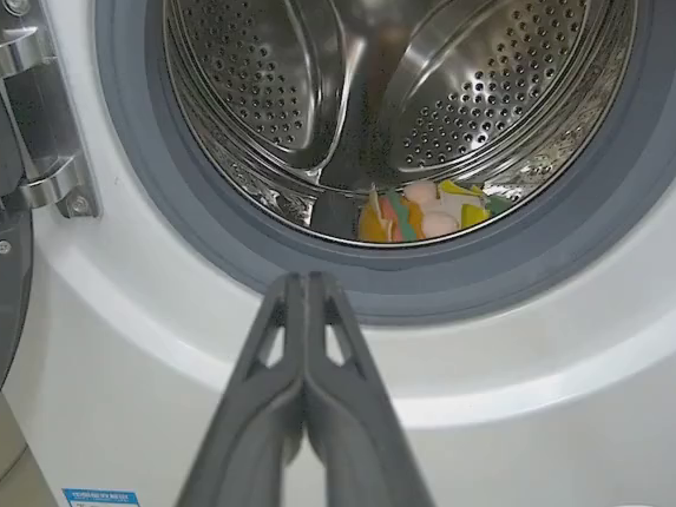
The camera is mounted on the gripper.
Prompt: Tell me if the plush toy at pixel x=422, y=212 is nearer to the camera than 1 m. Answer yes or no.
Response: yes

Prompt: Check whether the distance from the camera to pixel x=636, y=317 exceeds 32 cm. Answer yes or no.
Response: yes

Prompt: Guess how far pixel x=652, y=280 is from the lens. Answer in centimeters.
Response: approx. 37.8 cm

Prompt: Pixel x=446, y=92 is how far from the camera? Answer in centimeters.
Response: approx. 71.1 cm

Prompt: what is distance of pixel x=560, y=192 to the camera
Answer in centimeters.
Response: approx. 40.4 cm

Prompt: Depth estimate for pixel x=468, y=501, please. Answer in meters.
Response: approx. 0.476 m

